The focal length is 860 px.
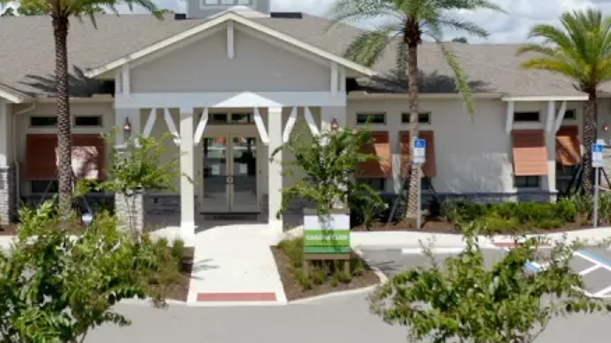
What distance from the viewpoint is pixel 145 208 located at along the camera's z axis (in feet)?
75.8

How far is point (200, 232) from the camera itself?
22211mm

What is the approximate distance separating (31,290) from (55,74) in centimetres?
1871

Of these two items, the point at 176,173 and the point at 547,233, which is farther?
the point at 547,233

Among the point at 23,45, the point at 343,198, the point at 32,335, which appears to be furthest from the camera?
the point at 23,45

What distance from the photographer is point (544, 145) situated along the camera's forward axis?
990 inches

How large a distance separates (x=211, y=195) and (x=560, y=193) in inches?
408

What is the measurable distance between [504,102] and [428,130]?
88.2 inches

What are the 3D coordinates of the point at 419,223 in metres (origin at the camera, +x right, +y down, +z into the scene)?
(2.95, 1.36, 23.12)

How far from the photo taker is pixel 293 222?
2322 centimetres

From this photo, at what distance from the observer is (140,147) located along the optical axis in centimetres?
1825

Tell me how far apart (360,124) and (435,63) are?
3.64 metres

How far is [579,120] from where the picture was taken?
28735mm

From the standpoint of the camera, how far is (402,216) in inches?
956

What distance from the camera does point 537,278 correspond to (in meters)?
7.91

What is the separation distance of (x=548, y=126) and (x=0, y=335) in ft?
65.8

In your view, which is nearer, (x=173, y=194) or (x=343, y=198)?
(x=343, y=198)

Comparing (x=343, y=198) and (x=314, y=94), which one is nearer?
(x=343, y=198)

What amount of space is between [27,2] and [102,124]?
483 centimetres

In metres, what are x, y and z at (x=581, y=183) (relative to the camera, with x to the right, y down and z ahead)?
(8.15, 0.32, 26.69)

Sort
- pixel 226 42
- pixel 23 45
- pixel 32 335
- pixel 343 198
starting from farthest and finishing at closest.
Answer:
pixel 23 45 → pixel 226 42 → pixel 343 198 → pixel 32 335

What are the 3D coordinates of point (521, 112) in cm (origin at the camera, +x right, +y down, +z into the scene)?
(616, -173, 2550)

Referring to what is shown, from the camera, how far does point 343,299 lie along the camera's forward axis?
15811 millimetres
